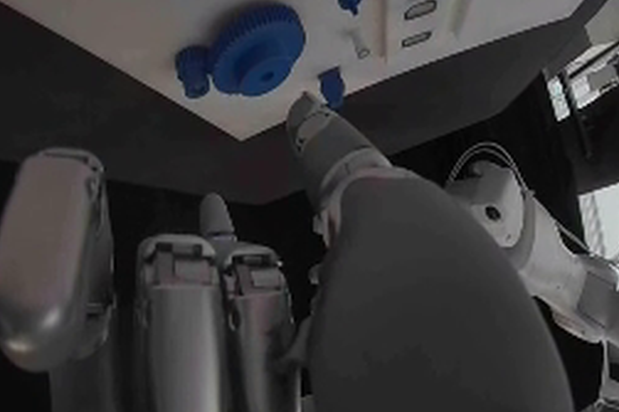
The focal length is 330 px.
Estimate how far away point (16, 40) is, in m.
0.12
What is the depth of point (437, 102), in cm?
44.8
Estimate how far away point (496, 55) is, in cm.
33.9
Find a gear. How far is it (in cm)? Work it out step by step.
Position in the image: (257, 45)
Endpoints: (219, 88), (294, 13)
Size in the image = sqrt((294 - 219)^2 + (88 - 13)^2) = 106 px
True size: about 6.0 cm
Distance = focal length * true size / size in the image = 330 * 6.0 / 106 = 18.7 cm
